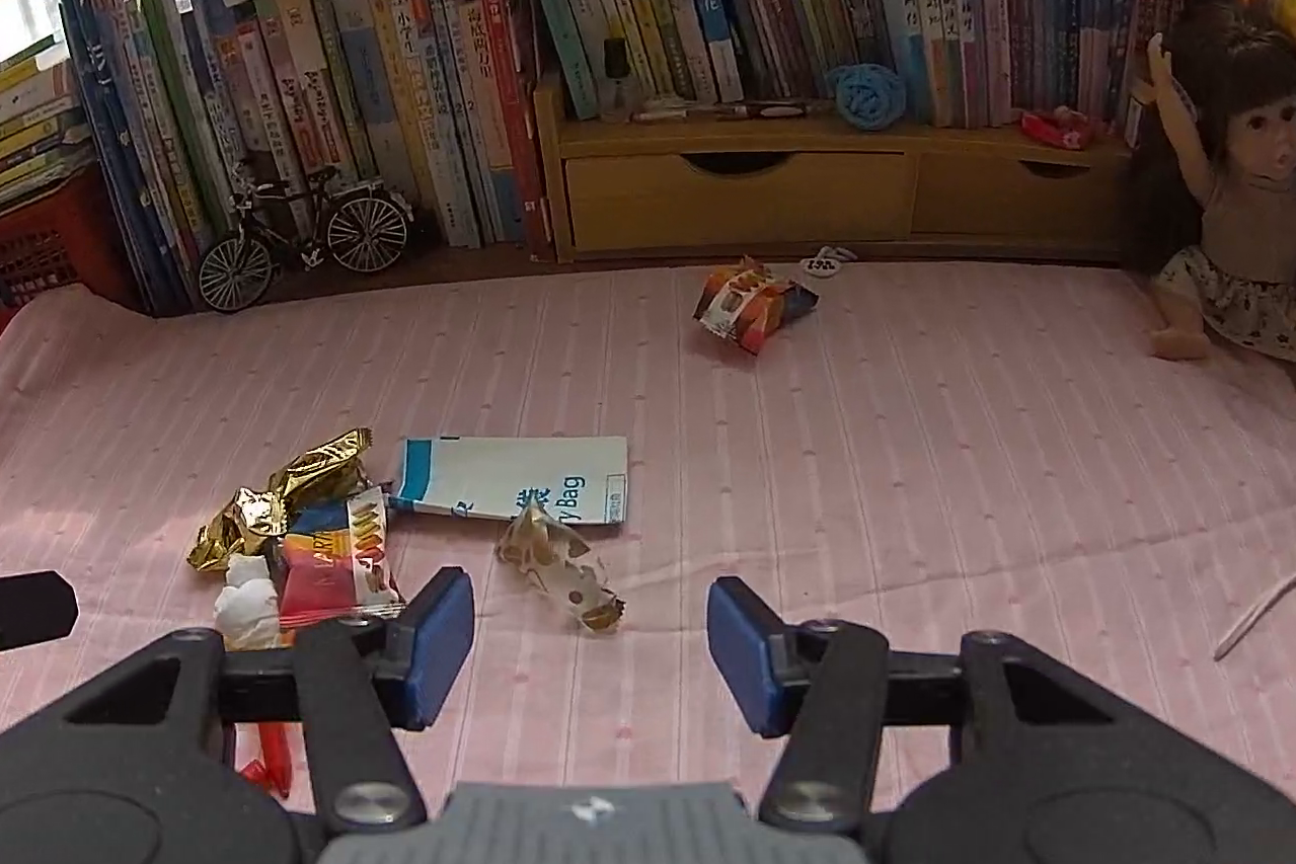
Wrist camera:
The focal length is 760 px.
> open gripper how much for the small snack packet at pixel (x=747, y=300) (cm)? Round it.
roughly 5 cm
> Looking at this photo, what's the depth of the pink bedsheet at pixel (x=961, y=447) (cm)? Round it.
roughly 38 cm
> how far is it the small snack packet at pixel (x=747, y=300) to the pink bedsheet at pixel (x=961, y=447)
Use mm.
roughly 153 mm
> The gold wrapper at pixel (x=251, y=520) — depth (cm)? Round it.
roughly 35 cm
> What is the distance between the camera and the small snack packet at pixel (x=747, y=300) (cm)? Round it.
roughly 44 cm
